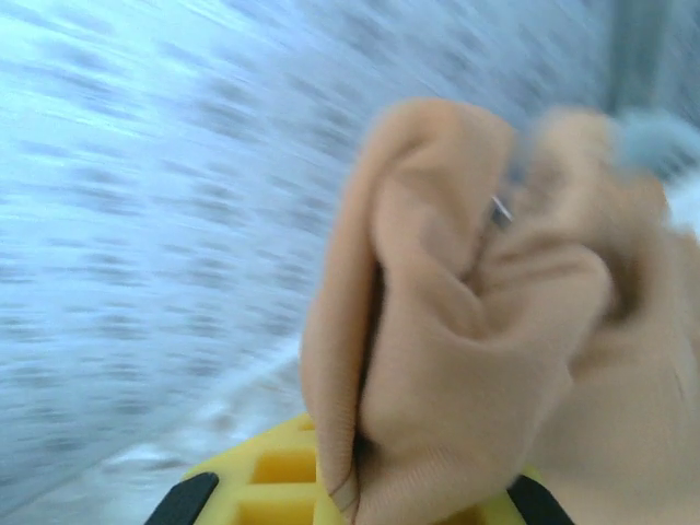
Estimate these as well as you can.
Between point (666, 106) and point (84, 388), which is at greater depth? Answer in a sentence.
The more distant is point (84, 388).
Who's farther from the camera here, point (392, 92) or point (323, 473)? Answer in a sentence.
Point (392, 92) is farther.
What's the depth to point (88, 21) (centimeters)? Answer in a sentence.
The camera is 24.4 cm from point (88, 21).
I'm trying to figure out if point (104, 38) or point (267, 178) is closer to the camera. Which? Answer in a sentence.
It looks like point (104, 38) is nearer.
